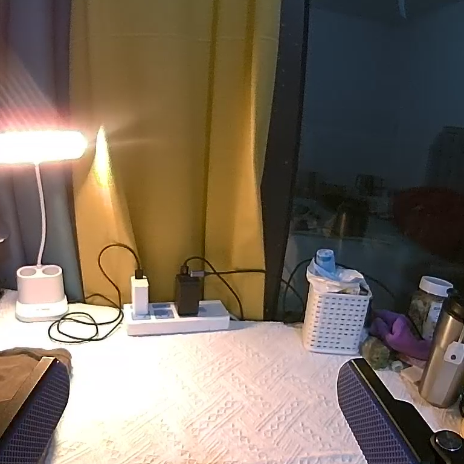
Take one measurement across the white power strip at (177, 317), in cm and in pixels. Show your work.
Actual span ≈ 19.1 cm
Edge pixels: (123, 320), (230, 315)
Apparent span = √((230 - 123)² + (320 - 315)²) = 107 px
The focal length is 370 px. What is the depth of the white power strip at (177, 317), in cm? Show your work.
Depth = focal length · actual span / apparent span = 370 · 19.1 / 107 = 66.0 cm
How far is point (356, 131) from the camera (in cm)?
63.6
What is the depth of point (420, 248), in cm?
76.1
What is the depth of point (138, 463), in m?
0.383
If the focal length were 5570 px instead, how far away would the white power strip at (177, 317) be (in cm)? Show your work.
Depth = focal length · actual span / apparent span = 5570 · 19.1 / 107 = 994.3 cm
